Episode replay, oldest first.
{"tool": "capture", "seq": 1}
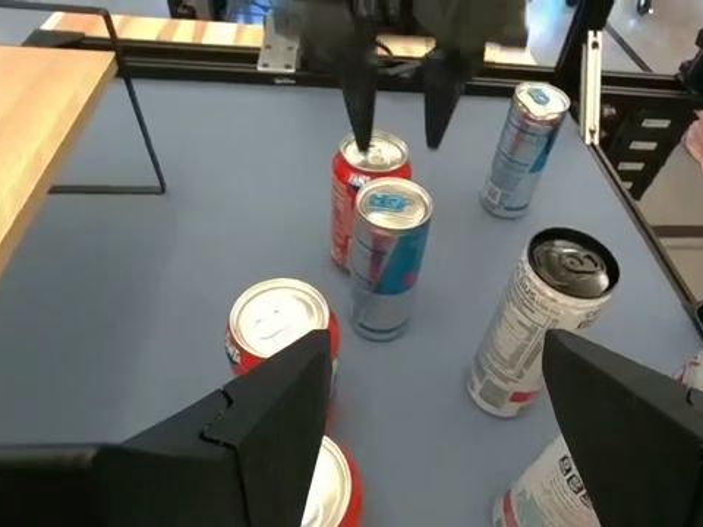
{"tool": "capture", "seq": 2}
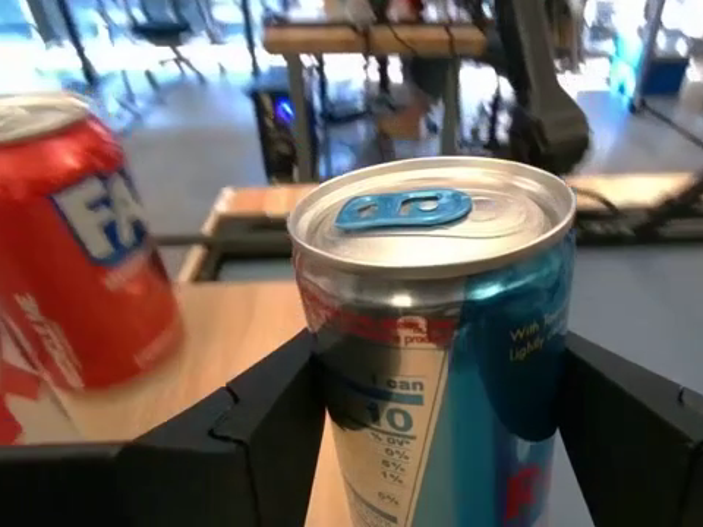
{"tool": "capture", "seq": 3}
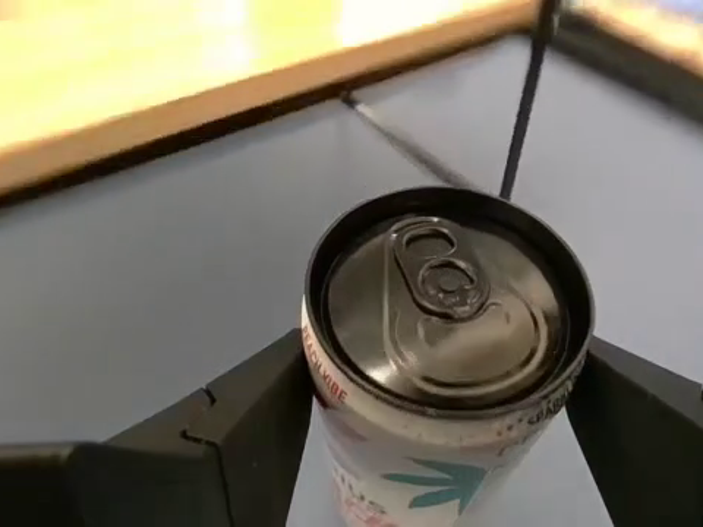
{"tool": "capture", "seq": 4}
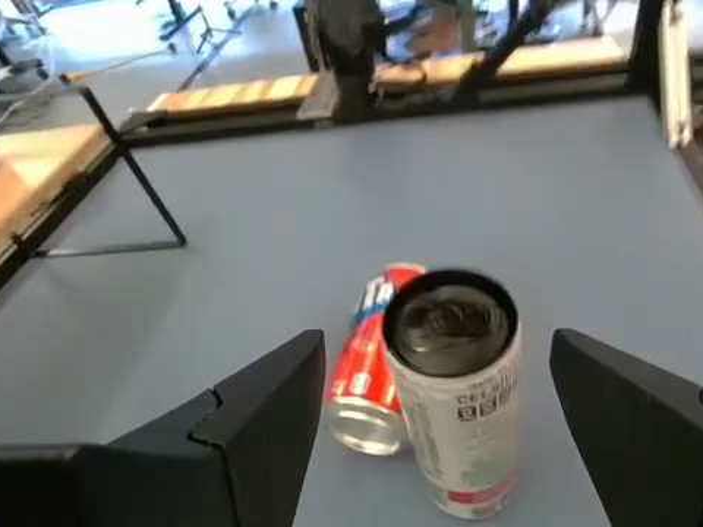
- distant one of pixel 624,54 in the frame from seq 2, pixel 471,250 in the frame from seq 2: pixel 624,54 in the frame from seq 2
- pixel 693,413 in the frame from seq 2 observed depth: 6.1 cm
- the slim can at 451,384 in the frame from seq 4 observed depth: 16.7 cm
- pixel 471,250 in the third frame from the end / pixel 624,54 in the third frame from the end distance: 387.7 cm
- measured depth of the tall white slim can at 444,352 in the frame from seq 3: 7.9 cm
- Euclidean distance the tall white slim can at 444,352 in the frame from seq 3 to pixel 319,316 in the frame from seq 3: 2.3 cm
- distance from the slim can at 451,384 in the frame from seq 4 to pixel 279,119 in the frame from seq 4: 57.0 cm
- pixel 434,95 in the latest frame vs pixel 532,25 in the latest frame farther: pixel 434,95 in the latest frame
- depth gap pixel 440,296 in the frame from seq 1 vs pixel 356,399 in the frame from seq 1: 7.4 cm
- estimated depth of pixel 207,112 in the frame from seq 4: 72.4 cm
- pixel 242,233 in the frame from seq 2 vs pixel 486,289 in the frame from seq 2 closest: pixel 486,289 in the frame from seq 2
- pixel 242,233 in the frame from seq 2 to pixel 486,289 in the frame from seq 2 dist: 54.5 cm
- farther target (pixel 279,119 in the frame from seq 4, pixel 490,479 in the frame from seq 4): pixel 279,119 in the frame from seq 4
